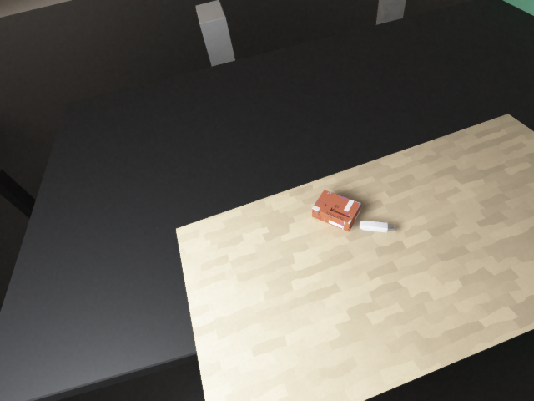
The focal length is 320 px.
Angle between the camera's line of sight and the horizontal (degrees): 50 deg
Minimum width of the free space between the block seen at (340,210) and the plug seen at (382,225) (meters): 0.008 m
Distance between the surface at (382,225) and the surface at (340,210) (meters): 0.067 m
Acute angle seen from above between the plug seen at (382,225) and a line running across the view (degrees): 13 deg
